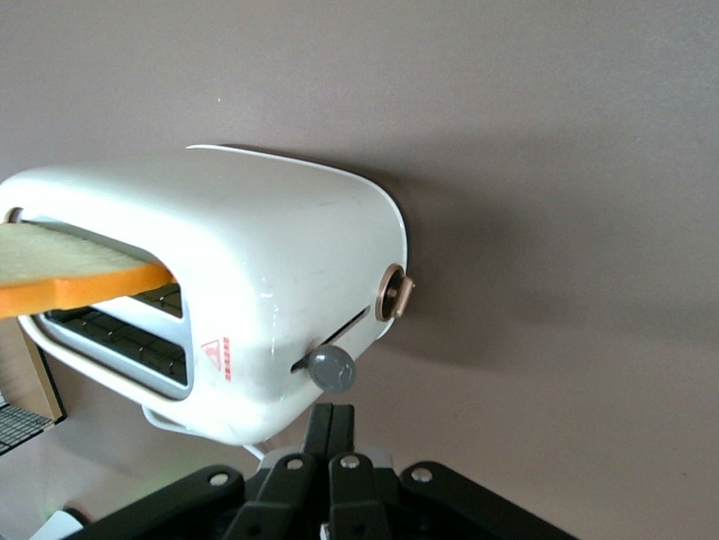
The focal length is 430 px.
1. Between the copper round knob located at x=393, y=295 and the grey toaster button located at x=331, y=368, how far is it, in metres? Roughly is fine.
about 0.10 m
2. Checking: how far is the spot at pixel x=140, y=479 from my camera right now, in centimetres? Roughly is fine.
about 62 cm
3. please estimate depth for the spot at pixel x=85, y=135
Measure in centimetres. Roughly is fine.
about 44 cm
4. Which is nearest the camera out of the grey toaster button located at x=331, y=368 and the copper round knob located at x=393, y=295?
the grey toaster button
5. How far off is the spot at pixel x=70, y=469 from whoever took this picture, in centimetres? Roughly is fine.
about 73 cm
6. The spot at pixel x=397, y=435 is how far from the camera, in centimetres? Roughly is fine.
about 38 cm
